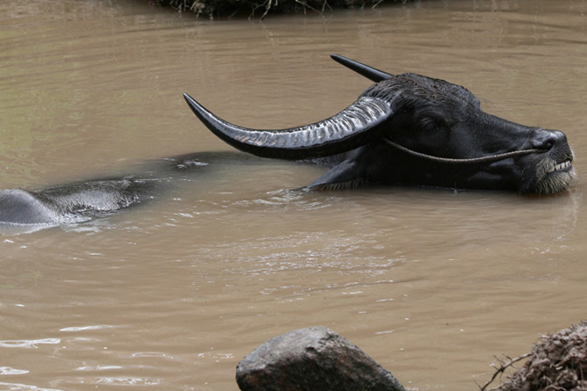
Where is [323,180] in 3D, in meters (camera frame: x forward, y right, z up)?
(10.75, 0.18, 0.09)

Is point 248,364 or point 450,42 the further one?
point 450,42

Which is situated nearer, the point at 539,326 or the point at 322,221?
the point at 539,326

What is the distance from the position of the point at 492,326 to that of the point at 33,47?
13.4 meters

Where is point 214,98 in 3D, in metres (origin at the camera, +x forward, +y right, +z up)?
(14.89, -0.64, 0.79)

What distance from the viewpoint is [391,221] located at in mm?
9318

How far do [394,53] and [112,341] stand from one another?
34.9ft

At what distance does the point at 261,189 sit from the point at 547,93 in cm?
373

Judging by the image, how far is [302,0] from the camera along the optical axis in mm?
21697

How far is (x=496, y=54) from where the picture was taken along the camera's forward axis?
54.1 ft

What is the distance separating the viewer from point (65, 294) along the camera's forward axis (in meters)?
7.67

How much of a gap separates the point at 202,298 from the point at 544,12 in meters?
12.9

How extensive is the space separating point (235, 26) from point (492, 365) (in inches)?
598

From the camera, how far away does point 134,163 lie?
1201 centimetres

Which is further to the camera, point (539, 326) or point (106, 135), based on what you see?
point (106, 135)

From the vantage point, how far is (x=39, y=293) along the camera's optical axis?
7721 millimetres

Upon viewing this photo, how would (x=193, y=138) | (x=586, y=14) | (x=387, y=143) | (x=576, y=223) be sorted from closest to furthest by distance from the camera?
(x=576, y=223) < (x=387, y=143) < (x=193, y=138) < (x=586, y=14)

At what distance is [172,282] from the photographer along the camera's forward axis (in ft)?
25.7

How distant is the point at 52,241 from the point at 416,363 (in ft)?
12.3

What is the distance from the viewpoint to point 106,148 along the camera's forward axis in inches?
502

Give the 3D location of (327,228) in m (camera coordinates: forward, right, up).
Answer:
(9.23, 0.17, -0.17)

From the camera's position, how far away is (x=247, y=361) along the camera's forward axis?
5.30m

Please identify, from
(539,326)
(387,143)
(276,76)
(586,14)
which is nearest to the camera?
(539,326)
